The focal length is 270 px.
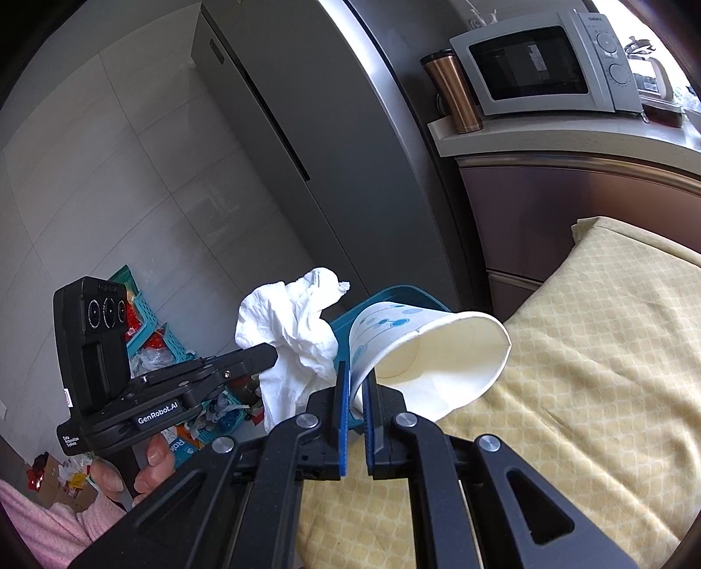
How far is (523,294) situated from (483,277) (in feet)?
0.473

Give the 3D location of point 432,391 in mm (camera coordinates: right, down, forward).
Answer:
(48, 52, 150)

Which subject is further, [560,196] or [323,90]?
[323,90]

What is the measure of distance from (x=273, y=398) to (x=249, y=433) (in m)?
1.326

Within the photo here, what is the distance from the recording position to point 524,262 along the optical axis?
552 mm

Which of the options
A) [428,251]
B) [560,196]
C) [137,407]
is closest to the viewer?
[137,407]

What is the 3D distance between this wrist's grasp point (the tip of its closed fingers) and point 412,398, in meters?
0.043

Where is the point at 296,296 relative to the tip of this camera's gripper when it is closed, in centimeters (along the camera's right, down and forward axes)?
(-4.3, -4.2, 7.2)

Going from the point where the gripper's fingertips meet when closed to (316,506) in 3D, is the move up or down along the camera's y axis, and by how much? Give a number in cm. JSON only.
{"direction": "down", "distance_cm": 10.9}

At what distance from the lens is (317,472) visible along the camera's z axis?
6.4cm

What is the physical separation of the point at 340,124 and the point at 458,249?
0.442m

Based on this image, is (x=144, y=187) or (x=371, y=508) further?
(x=144, y=187)

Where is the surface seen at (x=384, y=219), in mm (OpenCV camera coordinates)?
(89, -237, 723)

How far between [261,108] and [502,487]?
1.071 meters

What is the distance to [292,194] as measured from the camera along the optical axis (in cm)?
105.8

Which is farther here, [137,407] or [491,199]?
[491,199]

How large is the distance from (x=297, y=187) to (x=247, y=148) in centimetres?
39.7

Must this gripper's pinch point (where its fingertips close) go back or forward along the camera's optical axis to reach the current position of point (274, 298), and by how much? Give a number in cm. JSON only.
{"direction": "forward", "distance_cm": 6.2}

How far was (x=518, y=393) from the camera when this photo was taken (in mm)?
151

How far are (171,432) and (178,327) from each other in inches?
21.45

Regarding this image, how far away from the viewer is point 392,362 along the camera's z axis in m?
0.164

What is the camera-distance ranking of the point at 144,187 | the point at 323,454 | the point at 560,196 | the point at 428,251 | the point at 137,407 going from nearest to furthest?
the point at 323,454
the point at 137,407
the point at 560,196
the point at 428,251
the point at 144,187

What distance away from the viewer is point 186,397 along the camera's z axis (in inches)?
5.04

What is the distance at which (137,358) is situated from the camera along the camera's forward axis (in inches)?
34.33

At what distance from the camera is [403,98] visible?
45.4 centimetres

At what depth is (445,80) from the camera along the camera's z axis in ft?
1.321

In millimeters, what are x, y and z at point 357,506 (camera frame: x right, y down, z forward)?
(4, 135, 143)
